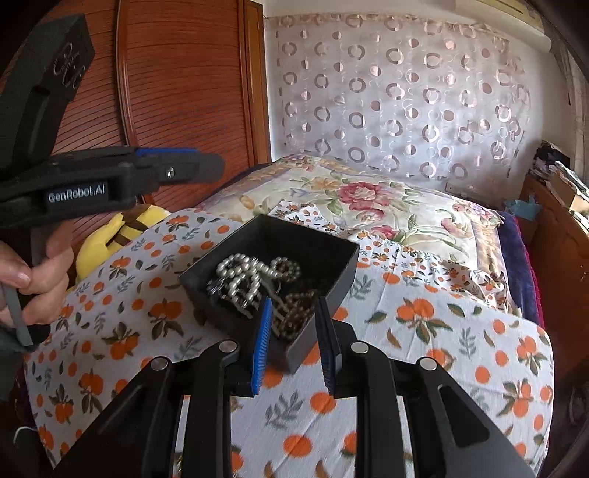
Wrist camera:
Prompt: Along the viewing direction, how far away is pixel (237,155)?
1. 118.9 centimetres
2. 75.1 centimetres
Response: 1. 118.9 centimetres

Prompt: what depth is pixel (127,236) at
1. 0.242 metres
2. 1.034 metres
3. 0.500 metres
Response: 3. 0.500 metres

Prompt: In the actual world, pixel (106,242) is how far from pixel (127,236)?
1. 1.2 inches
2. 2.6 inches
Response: 2. 2.6 inches

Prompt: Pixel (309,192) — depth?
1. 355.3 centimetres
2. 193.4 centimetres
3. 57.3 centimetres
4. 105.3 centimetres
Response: 4. 105.3 centimetres

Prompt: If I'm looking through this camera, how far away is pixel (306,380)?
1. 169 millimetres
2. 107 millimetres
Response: 1. 169 millimetres

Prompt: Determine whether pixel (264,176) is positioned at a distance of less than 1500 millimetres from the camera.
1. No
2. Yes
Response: 2. Yes

